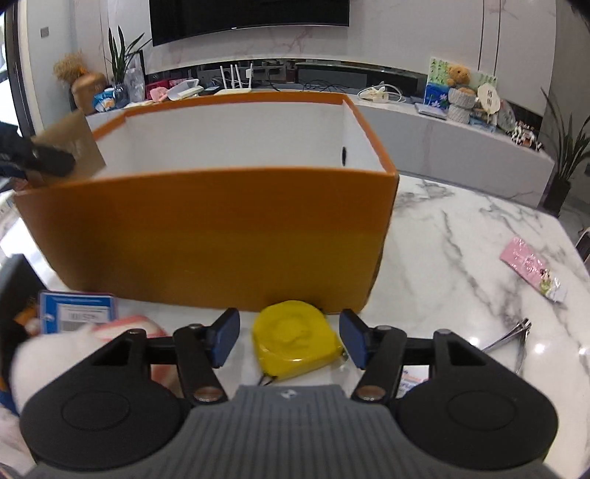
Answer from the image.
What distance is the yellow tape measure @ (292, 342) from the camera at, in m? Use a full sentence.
The yellow tape measure @ (292, 342) is at a depth of 0.148 metres.
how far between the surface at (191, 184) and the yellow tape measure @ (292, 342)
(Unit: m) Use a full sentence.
The distance of the surface at (191, 184) from the yellow tape measure @ (292, 342) is about 0.100 metres.
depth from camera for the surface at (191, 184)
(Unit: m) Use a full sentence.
The picture puts the surface at (191, 184) at a depth of 0.131 metres.
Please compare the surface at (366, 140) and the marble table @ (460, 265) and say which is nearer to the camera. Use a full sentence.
Comparing the surface at (366, 140) and the marble table @ (460, 265), the smaller distance from the camera belongs to the surface at (366, 140).
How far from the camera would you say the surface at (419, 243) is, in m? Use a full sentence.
The estimated depth of the surface at (419, 243) from the camera is 0.260 metres.
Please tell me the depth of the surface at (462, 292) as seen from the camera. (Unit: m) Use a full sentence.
The surface at (462, 292) appears at a camera distance of 0.212 metres.
